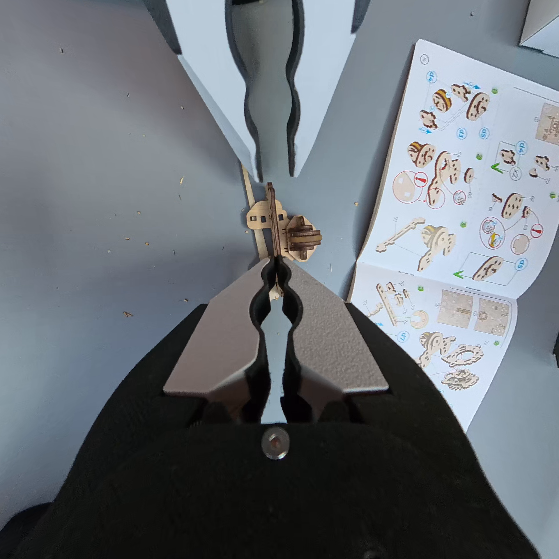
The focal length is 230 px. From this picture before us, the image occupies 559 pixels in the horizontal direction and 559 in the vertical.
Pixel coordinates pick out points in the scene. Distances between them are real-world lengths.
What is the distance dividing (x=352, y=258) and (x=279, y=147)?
94mm

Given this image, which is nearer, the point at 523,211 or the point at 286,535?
the point at 286,535

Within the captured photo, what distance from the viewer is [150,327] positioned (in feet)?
0.561

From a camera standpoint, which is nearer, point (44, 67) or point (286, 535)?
point (286, 535)

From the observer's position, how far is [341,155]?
164 millimetres

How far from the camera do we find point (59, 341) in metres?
0.166

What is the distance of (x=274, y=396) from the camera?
0.189 meters

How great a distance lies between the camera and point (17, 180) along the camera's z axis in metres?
0.148

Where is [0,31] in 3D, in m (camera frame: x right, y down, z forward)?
(-0.162, -0.144, 0.136)

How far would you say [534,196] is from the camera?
0.568 feet

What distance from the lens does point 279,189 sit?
164 mm

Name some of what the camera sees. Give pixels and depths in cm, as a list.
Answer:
- thin pale wooden strip (261,242): 16.7 cm
- assembly (273,224): 15.4 cm

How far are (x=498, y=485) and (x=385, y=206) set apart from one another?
28.7 cm

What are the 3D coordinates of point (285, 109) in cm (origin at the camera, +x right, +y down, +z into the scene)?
(0.4, -11.4, 15.6)

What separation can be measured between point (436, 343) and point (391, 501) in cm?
18.0

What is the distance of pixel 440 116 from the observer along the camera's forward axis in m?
0.162

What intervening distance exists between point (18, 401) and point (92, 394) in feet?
0.164

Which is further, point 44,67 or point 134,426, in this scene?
point 44,67
